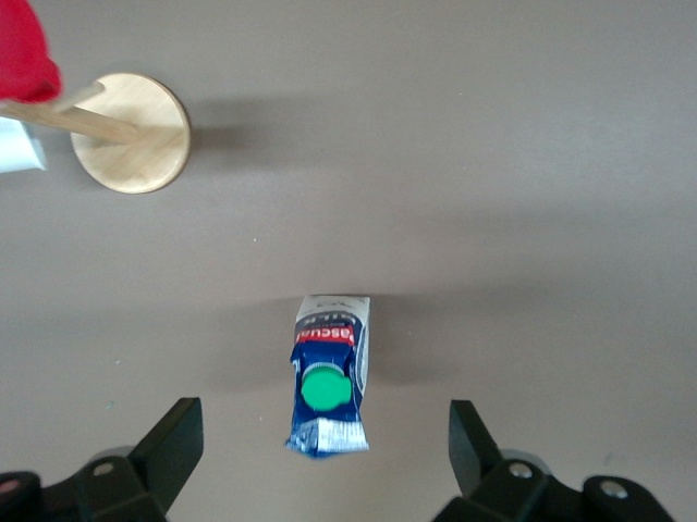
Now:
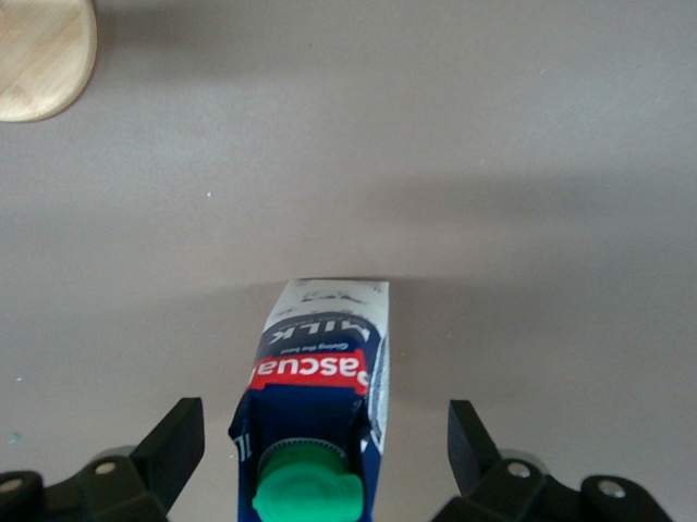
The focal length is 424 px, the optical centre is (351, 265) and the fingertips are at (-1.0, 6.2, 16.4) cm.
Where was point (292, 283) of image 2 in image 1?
[307, 297]
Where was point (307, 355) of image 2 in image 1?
[324, 328]
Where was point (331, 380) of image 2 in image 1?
[336, 338]
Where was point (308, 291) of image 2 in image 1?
[319, 301]
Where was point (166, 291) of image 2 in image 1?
[221, 303]
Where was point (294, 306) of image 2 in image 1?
[313, 308]
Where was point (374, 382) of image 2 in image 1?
[358, 350]
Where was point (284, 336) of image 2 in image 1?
[311, 321]
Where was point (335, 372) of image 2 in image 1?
[339, 336]
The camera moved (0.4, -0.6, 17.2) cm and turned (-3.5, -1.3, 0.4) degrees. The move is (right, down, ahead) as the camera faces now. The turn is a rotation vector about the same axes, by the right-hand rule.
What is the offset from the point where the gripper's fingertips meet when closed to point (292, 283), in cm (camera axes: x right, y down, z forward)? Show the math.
Same point in image 1: (307, 297)
Lens distortion: small
With the camera's turn undone = (307, 297) rotated by (3.5, 1.3, -0.4) degrees = (317, 271)
Disparity in x = 317 - 292 = 25 px
Pixels from centre = 317 - 351 = -34 px
Depth = (focal length × move right - pixels from centre × move ahead) / disparity = (424 × 0.4 - (-34) × 17.2) / 25 = (169.6 - (-584.8)) / 25 = 754.4 / 25 = 30.2 cm
Right of the camera = (x - centre x) × depth / focal length = (292 - 351) × 30.2 / 424 = -4.2 cm
Down from the camera = (y - centre y) × depth / focal length = (283 - 265) × 30.2 / 424 = 1.3 cm
Offset = (right, down, depth) - fingertips = (-4.2, 1.3, 30.2) - (-1.0, 6.2, 16.4) = (-3.2, -4.9, 13.8) cm
Is that point where the fingertips would close? no
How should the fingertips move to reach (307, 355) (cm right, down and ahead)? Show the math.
Same point in image 1: (324, 328)
Lens distortion: small
With the camera's turn undone = (324, 328) rotated by (3.5, 1.3, -0.4) degrees = (334, 302)
Disparity in y = 302 - 355 = -53 px
Pixels from centre = 302 - 265 = 37 px
Depth = (focal length × move down - pixels from centre × move ahead) / disparity = (424 × (-0.6) - 37 × 17.2) / (-53) = (-254.4 - 636.4) / (-53) = -890.8 / (-53) = 16.8 cm
Right of the camera = (x - centre x) × depth / focal length = (307 - 351) × 16.8 / 424 = -1.7 cm
Down from the camera = (y - centre y) × depth / focal length = (355 - 265) × 16.8 / 424 = 3.6 cm
Offset = (right, down, depth) - fingertips = (-1.7, 3.6, 16.8) - (-1.0, 6.2, 16.4) = (-0.7, -2.6, 0.4) cm
Is that point where the fingertips would close? no
